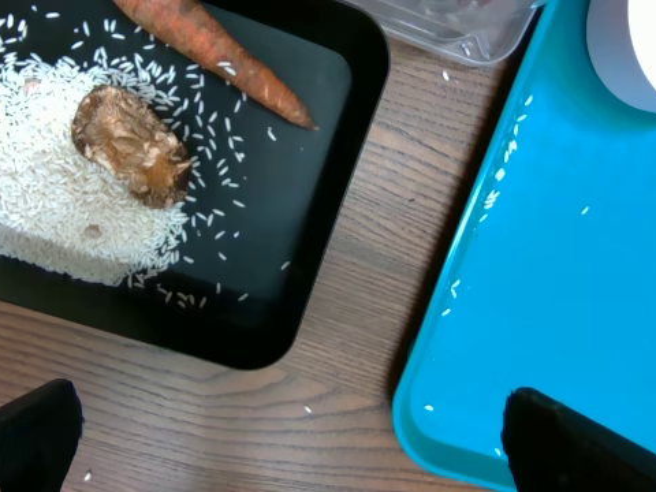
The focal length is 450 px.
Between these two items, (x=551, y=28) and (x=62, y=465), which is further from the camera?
(x=551, y=28)

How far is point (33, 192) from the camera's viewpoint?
234 mm

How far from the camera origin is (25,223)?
0.774 feet

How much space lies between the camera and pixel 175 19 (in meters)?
0.210

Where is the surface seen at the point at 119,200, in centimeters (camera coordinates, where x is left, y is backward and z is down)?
(11.7, -24.0, -2.6)

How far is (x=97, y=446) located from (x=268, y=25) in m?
0.272

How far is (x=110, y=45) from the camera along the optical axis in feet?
0.746

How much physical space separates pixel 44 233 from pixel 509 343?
289 millimetres

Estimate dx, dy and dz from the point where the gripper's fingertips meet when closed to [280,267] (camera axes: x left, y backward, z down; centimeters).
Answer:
(2.0, -16.7, -2.2)

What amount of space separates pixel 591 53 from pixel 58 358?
1.186 ft

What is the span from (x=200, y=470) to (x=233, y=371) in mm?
73

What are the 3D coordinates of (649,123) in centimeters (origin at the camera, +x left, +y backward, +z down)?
(-19.2, -28.0, -7.3)

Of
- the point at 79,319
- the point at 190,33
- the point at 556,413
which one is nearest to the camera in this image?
the point at 556,413

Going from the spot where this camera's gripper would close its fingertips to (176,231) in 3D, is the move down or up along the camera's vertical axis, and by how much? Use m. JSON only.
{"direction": "up", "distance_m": 0.042}

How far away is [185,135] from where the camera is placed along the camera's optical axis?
0.241 metres

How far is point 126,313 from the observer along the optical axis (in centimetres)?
24.7

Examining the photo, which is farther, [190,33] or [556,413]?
[190,33]

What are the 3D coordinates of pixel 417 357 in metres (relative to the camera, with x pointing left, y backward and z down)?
(-0.055, -0.279, 0.069)

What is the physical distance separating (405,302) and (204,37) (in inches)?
7.38

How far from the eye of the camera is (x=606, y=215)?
28.6cm

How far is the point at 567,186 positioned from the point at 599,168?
0.022 meters

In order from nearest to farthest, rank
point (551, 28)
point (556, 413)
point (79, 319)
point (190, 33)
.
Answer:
1. point (556, 413)
2. point (190, 33)
3. point (79, 319)
4. point (551, 28)

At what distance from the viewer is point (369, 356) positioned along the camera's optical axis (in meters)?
0.283

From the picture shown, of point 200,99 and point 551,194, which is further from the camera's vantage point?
point 551,194

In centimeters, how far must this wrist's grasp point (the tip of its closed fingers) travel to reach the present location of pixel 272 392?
19.4

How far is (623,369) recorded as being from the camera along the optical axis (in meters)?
0.307

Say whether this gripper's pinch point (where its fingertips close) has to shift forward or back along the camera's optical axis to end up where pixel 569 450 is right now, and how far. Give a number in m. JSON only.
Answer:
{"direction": "back", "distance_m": 0.018}
